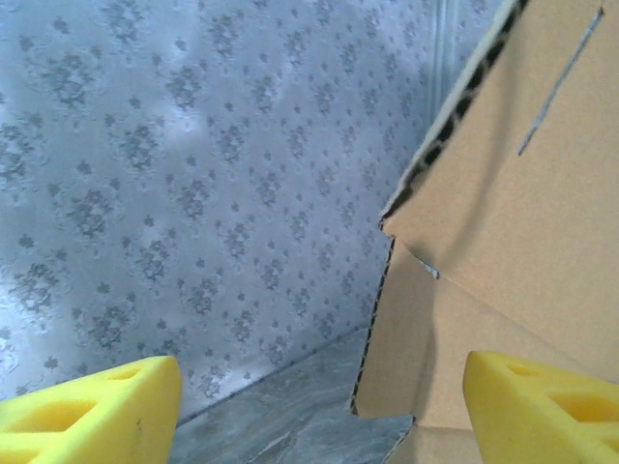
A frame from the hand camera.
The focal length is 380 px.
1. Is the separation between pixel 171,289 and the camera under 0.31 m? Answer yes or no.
No.
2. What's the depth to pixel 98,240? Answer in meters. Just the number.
0.400
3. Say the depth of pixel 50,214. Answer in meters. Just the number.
0.366
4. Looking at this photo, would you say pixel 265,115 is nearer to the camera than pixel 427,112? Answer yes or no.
Yes.
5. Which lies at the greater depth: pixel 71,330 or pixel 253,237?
pixel 253,237
